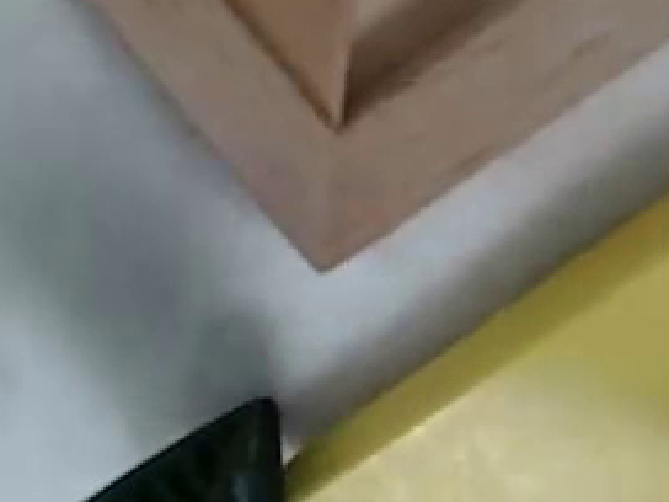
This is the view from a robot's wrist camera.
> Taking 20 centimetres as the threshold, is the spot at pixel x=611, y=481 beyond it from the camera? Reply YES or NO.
NO
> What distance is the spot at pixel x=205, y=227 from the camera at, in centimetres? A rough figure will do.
11
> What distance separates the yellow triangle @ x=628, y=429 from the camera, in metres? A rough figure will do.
0.11
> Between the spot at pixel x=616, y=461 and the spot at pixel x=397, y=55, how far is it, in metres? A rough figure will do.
0.05
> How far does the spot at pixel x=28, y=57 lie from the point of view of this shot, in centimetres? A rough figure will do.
10
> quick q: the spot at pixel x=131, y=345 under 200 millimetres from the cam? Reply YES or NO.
YES
